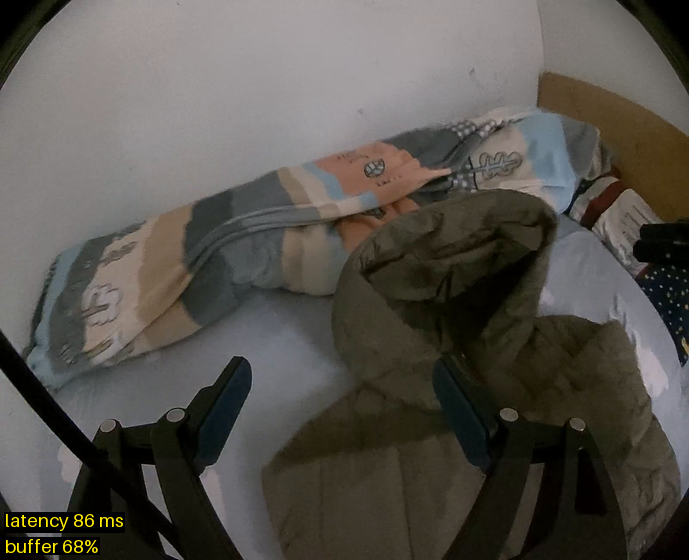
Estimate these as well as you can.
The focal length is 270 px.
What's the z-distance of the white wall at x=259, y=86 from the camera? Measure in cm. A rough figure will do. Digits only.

55

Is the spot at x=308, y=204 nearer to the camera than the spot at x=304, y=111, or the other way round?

spot at x=308, y=204

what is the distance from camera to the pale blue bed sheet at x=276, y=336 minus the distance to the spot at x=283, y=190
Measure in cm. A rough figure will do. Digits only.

-8

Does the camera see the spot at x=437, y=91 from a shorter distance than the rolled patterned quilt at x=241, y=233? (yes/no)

no

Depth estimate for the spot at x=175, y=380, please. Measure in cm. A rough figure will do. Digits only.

34

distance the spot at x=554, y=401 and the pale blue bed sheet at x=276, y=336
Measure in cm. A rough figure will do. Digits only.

39

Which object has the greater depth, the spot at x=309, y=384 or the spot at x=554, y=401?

spot at x=309, y=384

